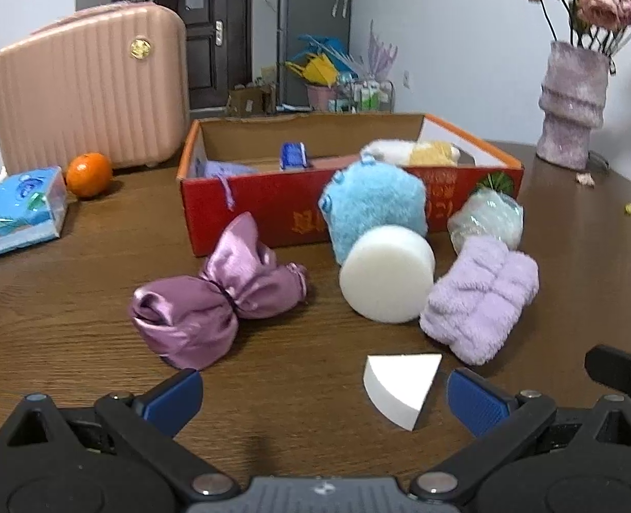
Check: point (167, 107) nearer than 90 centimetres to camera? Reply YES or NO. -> YES
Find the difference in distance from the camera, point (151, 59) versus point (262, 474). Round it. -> 26 centimetres
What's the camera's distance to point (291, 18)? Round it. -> 257 centimetres
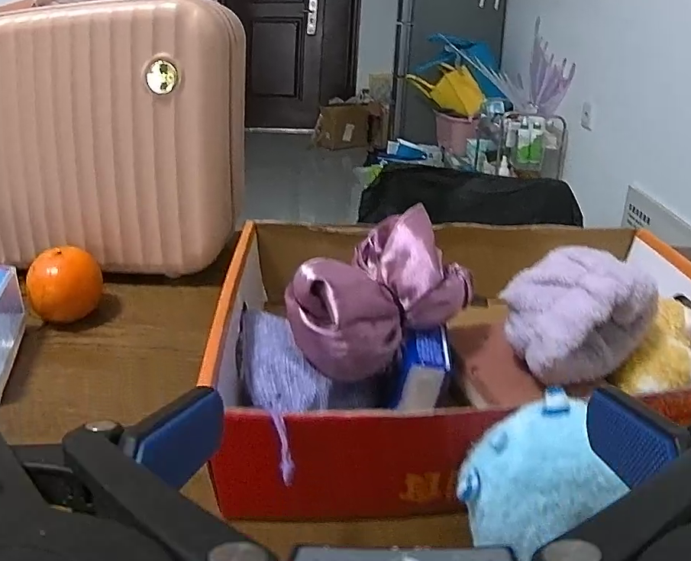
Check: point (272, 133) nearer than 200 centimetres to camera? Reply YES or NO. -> NO
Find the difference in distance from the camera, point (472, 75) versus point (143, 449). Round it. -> 239 centimetres
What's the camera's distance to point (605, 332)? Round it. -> 31 centimetres
